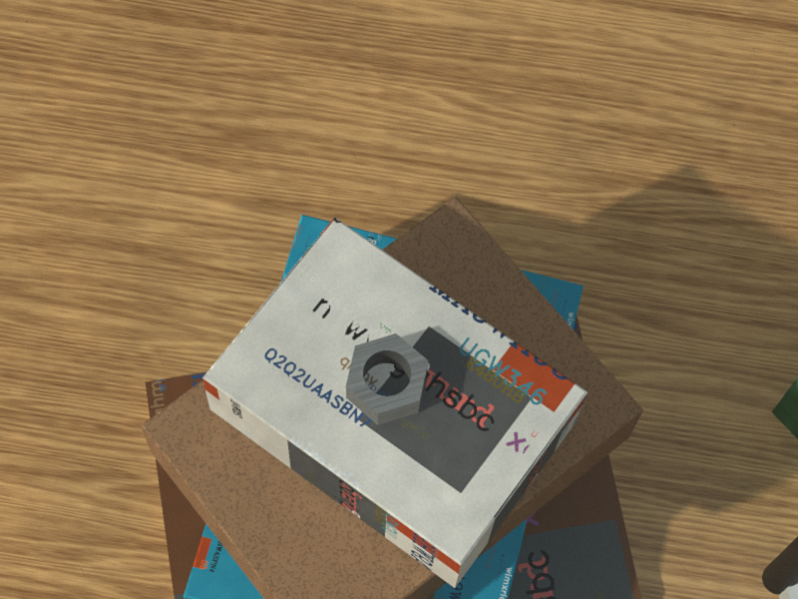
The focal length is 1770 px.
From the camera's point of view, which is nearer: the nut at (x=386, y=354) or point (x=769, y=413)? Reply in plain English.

Should be the nut at (x=386, y=354).

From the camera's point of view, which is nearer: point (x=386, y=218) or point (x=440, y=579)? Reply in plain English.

Should be point (x=440, y=579).

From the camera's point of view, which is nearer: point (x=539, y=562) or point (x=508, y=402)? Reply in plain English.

Should be point (x=508, y=402).

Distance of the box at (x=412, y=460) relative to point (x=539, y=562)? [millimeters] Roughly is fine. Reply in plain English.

Roughly 144 mm in a straight line.

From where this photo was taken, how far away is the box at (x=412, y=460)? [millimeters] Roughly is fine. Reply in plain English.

Its depth is about 606 mm.

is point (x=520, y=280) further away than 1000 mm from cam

No

